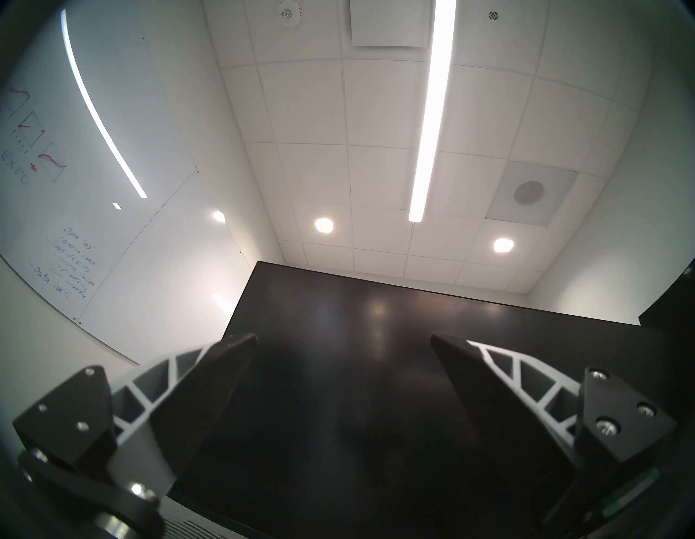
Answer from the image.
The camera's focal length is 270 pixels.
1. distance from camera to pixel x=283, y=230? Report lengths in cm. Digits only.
298.8
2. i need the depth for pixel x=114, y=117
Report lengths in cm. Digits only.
102.4
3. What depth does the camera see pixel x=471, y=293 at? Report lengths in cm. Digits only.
303.0
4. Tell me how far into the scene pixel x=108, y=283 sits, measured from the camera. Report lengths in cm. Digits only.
116.3
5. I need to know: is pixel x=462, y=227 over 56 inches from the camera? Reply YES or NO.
YES
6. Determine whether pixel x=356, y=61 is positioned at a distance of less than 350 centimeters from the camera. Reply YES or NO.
YES
